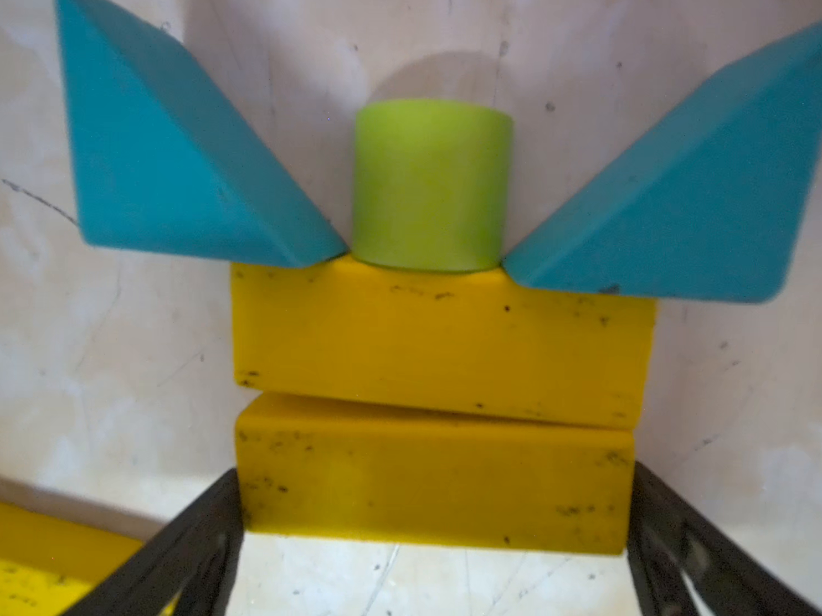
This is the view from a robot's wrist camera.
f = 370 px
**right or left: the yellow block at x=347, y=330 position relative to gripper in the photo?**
left

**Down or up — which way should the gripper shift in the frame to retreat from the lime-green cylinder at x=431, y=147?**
down

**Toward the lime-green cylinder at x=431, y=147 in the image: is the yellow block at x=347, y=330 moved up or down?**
up

